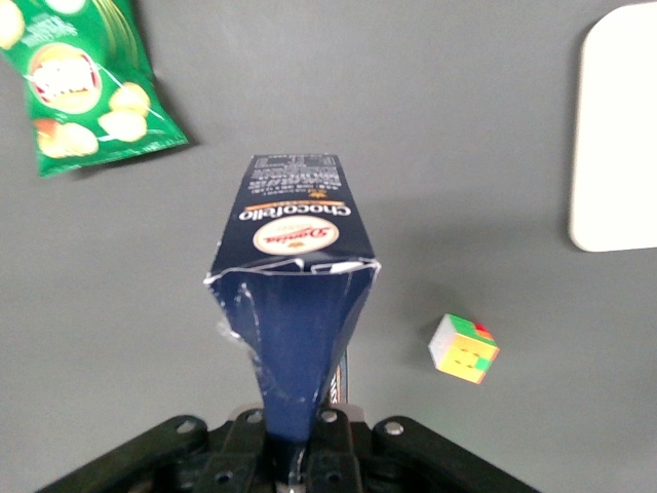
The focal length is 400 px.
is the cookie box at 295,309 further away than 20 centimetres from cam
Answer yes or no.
No.
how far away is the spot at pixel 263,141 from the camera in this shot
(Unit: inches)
15.6
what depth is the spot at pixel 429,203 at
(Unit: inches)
16.5
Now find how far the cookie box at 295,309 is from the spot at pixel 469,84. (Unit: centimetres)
36.5
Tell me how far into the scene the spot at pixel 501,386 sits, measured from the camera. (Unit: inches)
19.6
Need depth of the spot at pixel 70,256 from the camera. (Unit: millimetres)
438
